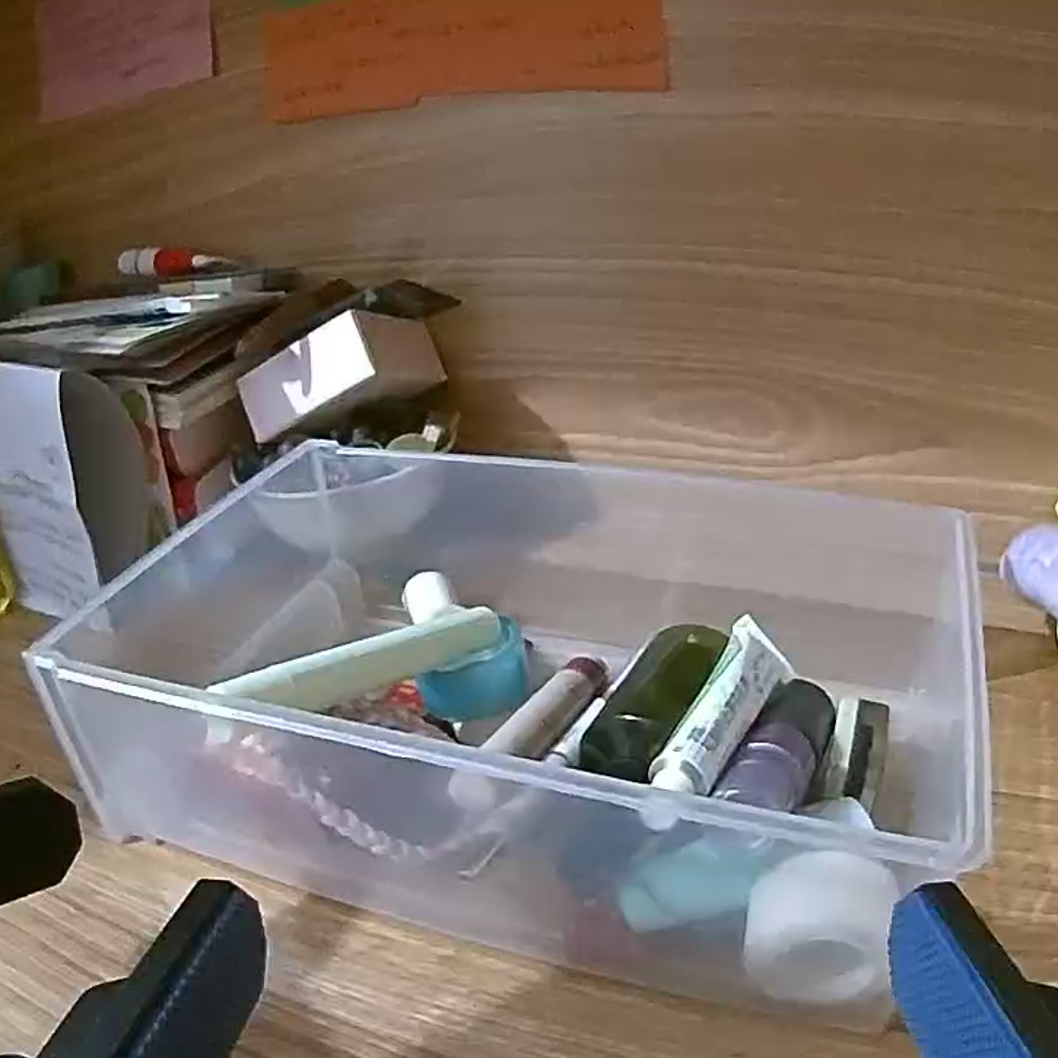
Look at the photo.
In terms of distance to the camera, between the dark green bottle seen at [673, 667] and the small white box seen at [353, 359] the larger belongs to the small white box.
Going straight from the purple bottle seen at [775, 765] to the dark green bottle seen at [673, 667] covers 5.6 cm.
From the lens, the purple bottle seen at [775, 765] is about 23.2 cm away.
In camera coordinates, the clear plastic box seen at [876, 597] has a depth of 30.9 cm.
